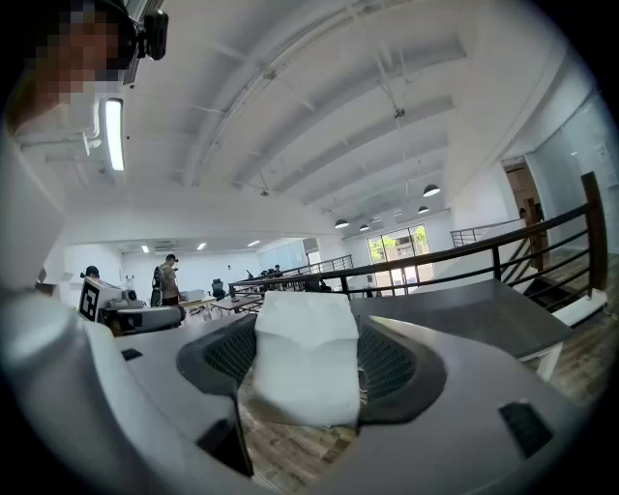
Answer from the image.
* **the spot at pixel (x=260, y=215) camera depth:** 457.5 centimetres.
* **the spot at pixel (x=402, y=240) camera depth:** 669.0 centimetres.
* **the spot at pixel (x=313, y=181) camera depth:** 491.7 centimetres.
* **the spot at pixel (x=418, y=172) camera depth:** 455.8 centimetres.
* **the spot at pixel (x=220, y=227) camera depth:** 354.1 centimetres.
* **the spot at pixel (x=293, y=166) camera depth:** 396.6 centimetres.
